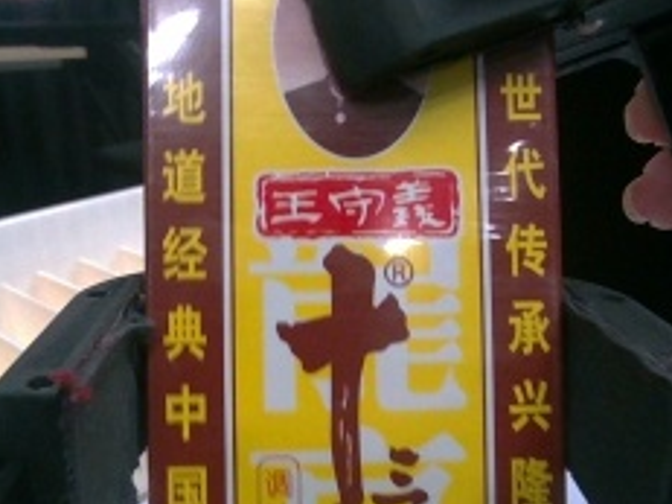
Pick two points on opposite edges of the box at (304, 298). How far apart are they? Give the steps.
Real span ≈ 5.4 cm
Edge pixels: (150, 300), (557, 296)
Span in the image = √((557 - 150)² + (300 - 296)²) = 407 px
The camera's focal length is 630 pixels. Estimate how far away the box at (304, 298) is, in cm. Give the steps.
Depth = focal length · real span / span in the image = 630 · 5.4 / 407 = 8.4 cm
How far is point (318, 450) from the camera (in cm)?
8.3
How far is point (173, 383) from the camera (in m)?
0.084
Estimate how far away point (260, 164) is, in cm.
8.4
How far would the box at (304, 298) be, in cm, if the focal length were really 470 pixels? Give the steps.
Depth = focal length · real span / span in the image = 470 · 5.4 / 407 = 6.2 cm
